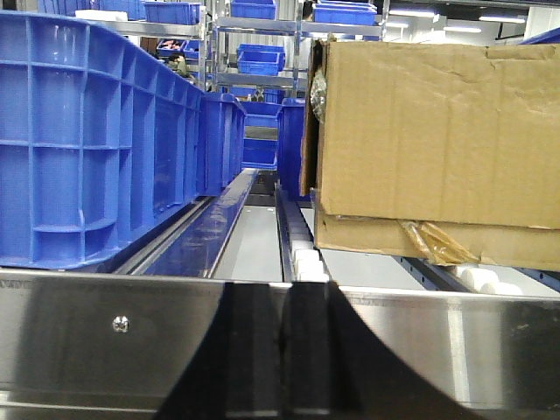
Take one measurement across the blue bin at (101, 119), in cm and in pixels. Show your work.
True span: about 15.7 cm
Edge pixels: (101, 24), (101, 261)
Apparent span = 261 - 24 = 237 px
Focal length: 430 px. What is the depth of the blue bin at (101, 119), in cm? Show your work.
Distance from the camera = focal length * true span / apparent span = 430 * 15.7 / 237 = 28.5 cm
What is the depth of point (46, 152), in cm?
27.8
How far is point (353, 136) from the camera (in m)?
0.387
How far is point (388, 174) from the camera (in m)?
0.387
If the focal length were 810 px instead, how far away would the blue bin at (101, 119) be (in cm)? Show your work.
Distance from the camera = focal length * true span / apparent span = 810 * 15.7 / 237 = 53.7 cm
